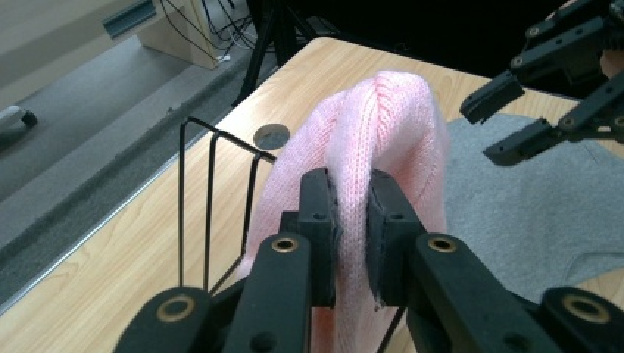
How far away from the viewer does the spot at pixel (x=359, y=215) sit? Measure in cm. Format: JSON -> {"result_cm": 9.2}
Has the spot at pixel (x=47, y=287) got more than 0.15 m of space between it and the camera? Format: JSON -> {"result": true}
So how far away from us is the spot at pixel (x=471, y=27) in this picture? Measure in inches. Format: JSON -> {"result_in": 45.6}
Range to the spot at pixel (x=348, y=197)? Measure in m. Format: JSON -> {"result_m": 0.094}
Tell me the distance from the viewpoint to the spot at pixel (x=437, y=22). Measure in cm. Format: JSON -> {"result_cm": 121.2}
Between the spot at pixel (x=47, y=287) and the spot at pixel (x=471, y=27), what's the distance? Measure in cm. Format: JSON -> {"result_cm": 136.2}
